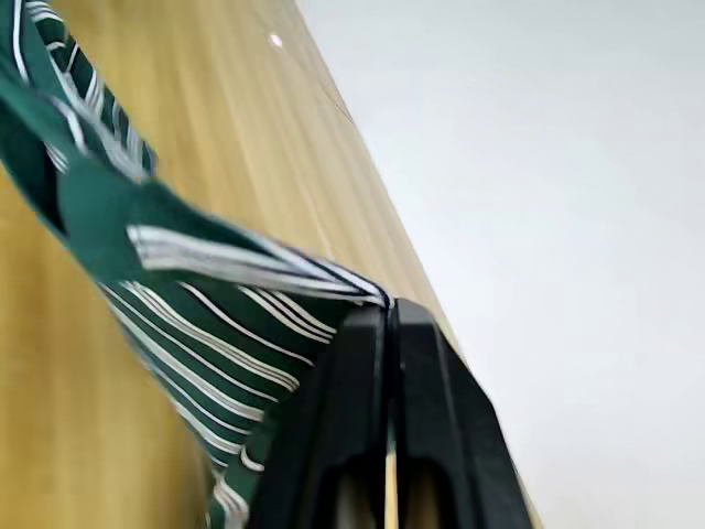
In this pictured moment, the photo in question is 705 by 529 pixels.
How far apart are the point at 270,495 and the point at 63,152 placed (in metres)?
0.109

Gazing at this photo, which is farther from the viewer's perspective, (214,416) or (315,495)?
(214,416)

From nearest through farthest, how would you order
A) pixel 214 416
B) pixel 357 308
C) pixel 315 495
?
pixel 315 495, pixel 357 308, pixel 214 416

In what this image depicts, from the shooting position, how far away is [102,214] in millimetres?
95

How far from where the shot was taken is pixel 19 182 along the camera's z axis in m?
0.105

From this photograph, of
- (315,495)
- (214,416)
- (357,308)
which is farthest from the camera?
(214,416)

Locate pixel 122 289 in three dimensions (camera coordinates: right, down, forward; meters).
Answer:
(-0.072, 0.002, 0.104)

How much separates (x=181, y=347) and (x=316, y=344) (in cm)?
4.6

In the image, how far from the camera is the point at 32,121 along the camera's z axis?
0.315ft

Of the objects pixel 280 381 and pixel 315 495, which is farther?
pixel 280 381

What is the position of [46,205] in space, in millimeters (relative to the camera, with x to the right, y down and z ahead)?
(-95, -24, 102)

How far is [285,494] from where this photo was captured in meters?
0.054

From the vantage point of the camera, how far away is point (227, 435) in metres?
0.127

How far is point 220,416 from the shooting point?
12.1cm

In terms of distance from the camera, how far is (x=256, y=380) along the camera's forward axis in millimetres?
108

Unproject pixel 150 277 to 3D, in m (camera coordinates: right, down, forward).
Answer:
(-0.060, -0.002, 0.097)

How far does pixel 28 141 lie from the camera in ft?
0.319

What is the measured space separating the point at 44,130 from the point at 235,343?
0.083m

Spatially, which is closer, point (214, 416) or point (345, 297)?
point (345, 297)

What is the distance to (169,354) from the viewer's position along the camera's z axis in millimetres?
112

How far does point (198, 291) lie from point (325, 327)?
0.037 meters

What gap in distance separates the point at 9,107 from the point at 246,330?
9.6 cm
